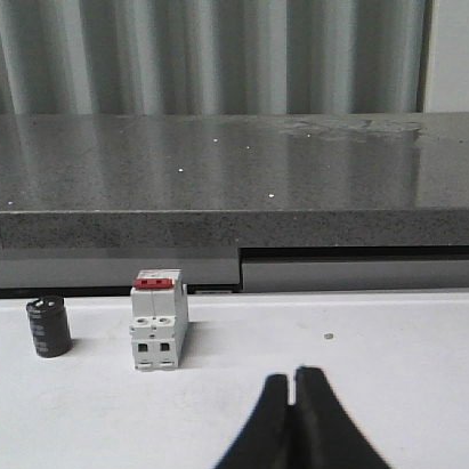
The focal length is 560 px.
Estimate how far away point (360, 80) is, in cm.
100.5
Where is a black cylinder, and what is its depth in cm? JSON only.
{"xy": [46, 313], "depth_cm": 45.7}
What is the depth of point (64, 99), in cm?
103.7
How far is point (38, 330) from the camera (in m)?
0.46
